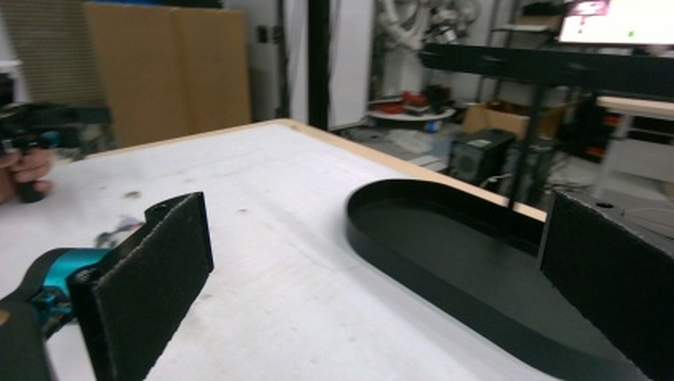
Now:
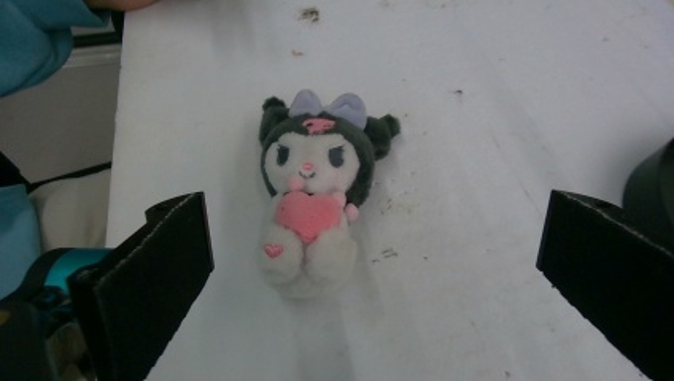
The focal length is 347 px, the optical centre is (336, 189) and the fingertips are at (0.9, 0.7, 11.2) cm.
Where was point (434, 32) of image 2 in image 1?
[223, 187]
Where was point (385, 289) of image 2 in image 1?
[206, 315]
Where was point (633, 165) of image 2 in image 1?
[343, 217]
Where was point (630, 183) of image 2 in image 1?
[344, 224]
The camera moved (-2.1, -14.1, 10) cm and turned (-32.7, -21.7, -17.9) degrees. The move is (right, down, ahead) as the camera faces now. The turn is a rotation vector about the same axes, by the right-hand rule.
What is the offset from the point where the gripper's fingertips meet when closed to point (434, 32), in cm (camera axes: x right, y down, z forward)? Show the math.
Match in image 1: (223, 187)
Lens distortion: small
With the camera's turn undone = (223, 187) rotated by (32.7, 21.7, 17.9) degrees = (393, -51)
Shift in y = -51 − 32 = -83 px
Pixels from centre = -51 − 189 = -240 px
Depth = (focal length × move down − pixels from centre × move ahead) ÷ shift = (347 × (-14.1) − (-240) × 10) ÷ (-83) = (-4892.7 − (-2400)) ÷ (-83) = -2492.7 ÷ (-83) = 30.0 cm
Right of the camera ≈ 8.6 cm
Down from the camera ≈ -13.7 cm
Offset = (right, down, depth) − fingertips = (8.6, -13.7, 30.0) − (0.9, 0.7, 11.2) = (7.7, -14.4, 18.8) cm
Between the fingers? no
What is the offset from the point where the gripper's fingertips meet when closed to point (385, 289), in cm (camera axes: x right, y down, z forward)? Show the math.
Match in image 1: (206, 315)
Lens distortion: small
With the camera's turn undone = (206, 315) rotated by (32.7, 21.7, 17.9) degrees = (346, 87)
Shift in y = 87 − 289 = -202 px
Pixels from centre = 87 − 189 = -102 px
Depth = (focal length × move down − pixels from centre × move ahead) ÷ shift = (347 × (-14.1) − (-102) × 10) ÷ (-202) = (-4892.7 − (-1020)) ÷ (-202) = -3872.7 ÷ (-202) = 19.2 cm
Right of the camera = (x − centre x) × depth ÷ focal length = (385 − 336) × 19.2 ÷ 347 = 2.7 cm
Down from the camera = (y − centre y) × depth ÷ focal length = (289 − 189) × 19.2 ÷ 347 = 5.5 cm
Offset = (right, down, depth) − fingertips = (2.7, 5.5, 19.2) − (0.9, 0.7, 11.2) = (1.8, 4.8, 8.0) cm
Between the fingers? no
